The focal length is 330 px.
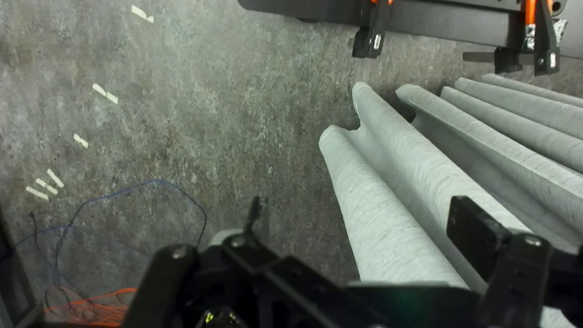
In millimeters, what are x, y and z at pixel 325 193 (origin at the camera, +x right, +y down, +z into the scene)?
(178, 158, 1854)

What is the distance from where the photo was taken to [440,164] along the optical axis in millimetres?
582

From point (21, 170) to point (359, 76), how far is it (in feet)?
6.542

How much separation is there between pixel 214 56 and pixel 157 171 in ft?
2.383

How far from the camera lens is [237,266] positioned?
105mm

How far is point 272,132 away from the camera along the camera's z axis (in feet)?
5.809

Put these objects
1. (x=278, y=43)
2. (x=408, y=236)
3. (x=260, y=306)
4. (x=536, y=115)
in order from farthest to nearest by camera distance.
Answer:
(x=278, y=43) → (x=536, y=115) → (x=408, y=236) → (x=260, y=306)

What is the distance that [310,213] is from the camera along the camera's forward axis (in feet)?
6.232

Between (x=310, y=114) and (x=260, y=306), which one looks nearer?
(x=260, y=306)

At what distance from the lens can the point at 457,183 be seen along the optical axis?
51.5 centimetres

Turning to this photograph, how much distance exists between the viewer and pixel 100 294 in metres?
2.216

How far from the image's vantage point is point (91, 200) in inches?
78.21

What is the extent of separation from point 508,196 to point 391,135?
28.2 cm

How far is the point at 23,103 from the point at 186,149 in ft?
2.981

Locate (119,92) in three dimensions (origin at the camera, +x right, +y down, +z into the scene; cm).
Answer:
(-91.5, -38.0, 176.1)

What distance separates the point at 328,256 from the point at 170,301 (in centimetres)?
198.2

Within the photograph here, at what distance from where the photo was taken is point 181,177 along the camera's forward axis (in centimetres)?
189.2

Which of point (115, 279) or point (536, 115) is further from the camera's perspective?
point (115, 279)

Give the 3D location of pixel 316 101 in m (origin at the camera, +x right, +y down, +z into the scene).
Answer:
(0.117, -0.325, 1.705)

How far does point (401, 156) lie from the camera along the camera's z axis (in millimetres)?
717

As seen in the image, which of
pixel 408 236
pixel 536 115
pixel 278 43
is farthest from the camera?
pixel 278 43

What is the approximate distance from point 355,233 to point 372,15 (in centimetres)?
38.2

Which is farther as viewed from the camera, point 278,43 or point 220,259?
point 278,43
